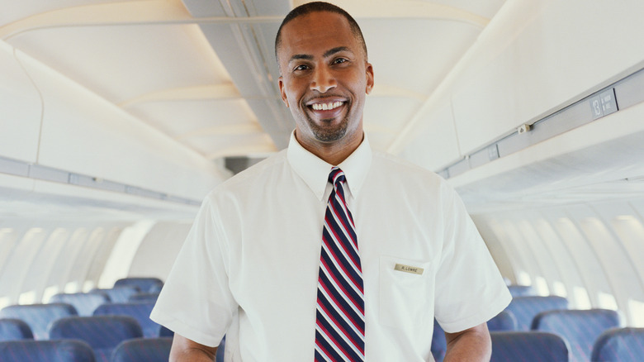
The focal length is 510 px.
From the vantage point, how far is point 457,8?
3541mm

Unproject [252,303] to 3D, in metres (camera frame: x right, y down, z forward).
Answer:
(-0.20, 0.35, 1.45)

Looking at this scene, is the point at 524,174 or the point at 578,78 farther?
the point at 524,174

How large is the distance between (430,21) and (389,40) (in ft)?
1.72

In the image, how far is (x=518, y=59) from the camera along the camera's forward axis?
8.90 feet

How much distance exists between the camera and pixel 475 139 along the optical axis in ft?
11.9

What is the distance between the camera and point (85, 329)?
4582 millimetres

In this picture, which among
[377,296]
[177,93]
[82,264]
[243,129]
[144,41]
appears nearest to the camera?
[377,296]

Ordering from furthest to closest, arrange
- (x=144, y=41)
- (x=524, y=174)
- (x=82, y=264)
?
(x=82, y=264) > (x=144, y=41) > (x=524, y=174)

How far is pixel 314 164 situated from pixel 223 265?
418 millimetres

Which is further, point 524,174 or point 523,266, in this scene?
point 523,266

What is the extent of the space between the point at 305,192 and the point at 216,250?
1.07 feet

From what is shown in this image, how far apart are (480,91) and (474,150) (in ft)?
1.84

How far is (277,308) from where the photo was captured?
143cm

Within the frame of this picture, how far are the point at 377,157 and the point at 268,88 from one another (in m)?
3.59

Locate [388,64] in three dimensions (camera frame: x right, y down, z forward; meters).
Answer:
(0.65, -1.15, 4.96)

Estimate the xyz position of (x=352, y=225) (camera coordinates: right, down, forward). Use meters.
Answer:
(0.09, 0.13, 1.51)

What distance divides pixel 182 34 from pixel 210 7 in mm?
1265

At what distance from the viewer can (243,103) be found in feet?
22.7

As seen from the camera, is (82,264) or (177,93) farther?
(82,264)

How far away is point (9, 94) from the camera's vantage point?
3.41 meters

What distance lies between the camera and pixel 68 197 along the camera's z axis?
15.8 ft

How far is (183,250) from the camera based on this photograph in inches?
59.9
